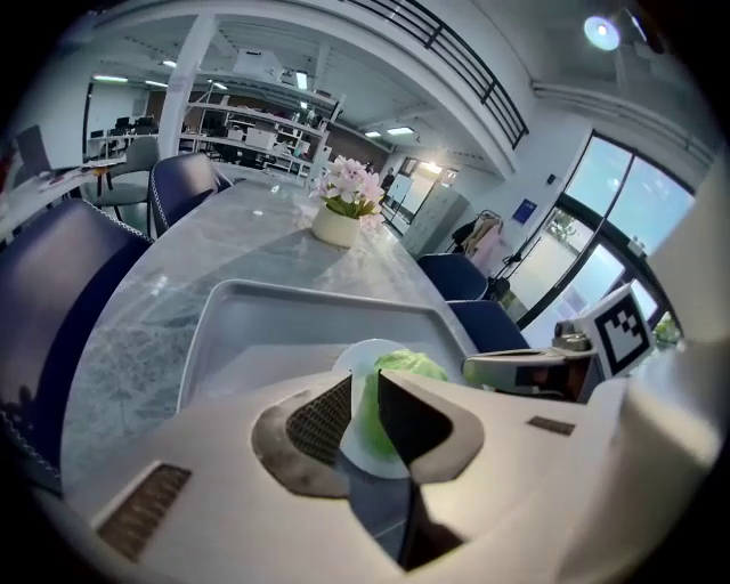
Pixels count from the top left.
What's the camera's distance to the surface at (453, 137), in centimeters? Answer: 269.5
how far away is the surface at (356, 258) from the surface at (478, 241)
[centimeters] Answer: 309.1
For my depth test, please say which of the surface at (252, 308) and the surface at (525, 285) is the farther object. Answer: surface at (525, 285)
